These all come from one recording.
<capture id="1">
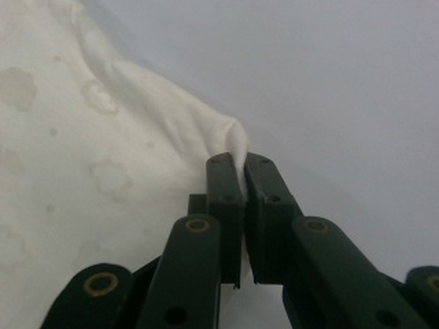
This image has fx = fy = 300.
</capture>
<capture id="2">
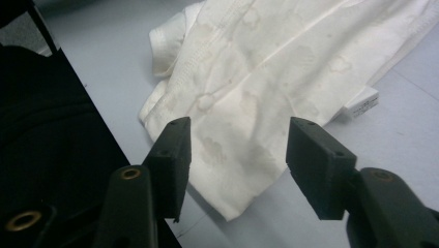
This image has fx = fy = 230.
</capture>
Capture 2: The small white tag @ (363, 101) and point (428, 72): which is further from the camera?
point (428, 72)

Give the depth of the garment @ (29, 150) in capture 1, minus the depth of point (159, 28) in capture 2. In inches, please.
-2.6 inches

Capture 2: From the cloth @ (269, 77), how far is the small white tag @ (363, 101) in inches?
2.4 inches

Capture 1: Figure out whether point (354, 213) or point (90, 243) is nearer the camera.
point (90, 243)

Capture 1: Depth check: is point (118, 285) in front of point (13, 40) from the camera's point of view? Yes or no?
yes

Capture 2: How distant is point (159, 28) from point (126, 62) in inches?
2.4 inches

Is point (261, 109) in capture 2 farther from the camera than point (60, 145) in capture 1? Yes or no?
yes

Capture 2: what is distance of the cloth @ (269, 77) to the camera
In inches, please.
5.9 inches

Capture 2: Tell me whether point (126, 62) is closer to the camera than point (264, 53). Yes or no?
no

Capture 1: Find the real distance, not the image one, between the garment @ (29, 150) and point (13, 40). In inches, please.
1.6 inches

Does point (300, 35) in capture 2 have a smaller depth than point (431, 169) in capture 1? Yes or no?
no

